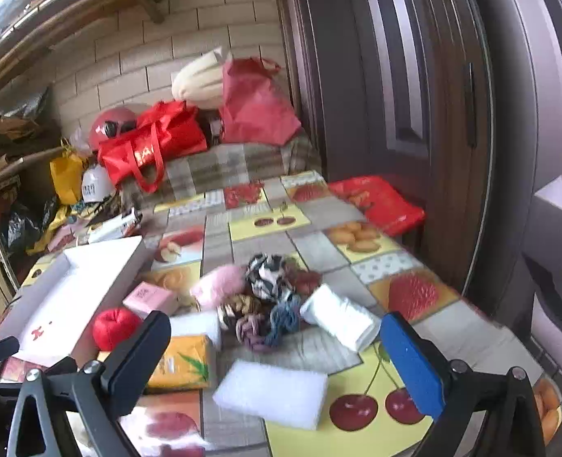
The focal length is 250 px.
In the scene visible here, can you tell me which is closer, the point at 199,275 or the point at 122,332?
the point at 122,332

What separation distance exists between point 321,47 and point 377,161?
458mm

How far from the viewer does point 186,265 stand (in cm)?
40.8

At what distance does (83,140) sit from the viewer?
2.618 ft

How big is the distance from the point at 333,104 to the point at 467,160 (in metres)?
0.57

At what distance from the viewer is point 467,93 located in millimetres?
283

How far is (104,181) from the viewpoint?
0.83 meters

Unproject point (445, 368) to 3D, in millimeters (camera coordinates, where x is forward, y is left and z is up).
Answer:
(60, -55, -45)

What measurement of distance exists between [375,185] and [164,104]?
2.693ft

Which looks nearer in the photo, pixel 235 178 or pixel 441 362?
pixel 441 362

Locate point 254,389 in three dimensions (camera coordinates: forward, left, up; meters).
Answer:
(0.179, 0.022, -0.134)

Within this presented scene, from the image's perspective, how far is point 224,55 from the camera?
784 millimetres

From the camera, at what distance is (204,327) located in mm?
253

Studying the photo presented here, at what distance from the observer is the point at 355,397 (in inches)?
6.76

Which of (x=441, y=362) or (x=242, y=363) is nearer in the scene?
(x=441, y=362)

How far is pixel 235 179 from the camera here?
0.84 m

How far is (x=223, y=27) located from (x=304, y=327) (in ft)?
4.18

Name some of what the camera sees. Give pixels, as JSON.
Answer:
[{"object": "hair ties", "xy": [266, 323]}]
